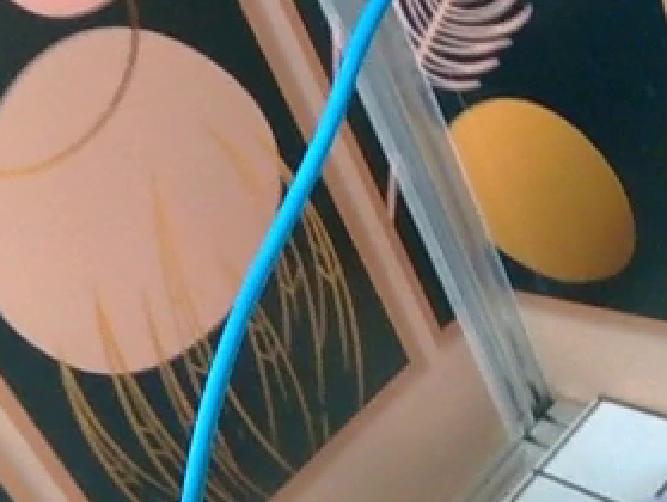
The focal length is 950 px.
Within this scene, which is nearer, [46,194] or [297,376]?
[46,194]

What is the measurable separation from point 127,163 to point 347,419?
12.40 inches

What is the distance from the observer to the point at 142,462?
2.337 feet

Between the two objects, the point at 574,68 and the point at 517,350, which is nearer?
the point at 574,68

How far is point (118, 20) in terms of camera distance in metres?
0.648

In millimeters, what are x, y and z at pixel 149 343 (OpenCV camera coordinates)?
(-138, 69, 701)

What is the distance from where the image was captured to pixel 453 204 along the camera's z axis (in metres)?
0.855

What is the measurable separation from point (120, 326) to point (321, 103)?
0.811ft

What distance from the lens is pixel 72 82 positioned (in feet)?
2.073

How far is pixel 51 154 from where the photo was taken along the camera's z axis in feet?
2.062

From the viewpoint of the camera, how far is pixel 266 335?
77.4 cm

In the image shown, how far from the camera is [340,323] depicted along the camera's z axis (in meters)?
0.824

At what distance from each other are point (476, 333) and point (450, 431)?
0.097 metres

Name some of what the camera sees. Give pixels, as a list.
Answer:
- thin blue cable (331, 123)

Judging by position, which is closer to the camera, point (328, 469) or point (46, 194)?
point (46, 194)

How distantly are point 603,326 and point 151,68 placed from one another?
1.460ft

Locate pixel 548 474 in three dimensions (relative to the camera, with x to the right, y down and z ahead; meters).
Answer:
(0.182, 0.193, 0.860)

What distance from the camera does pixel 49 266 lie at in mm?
639
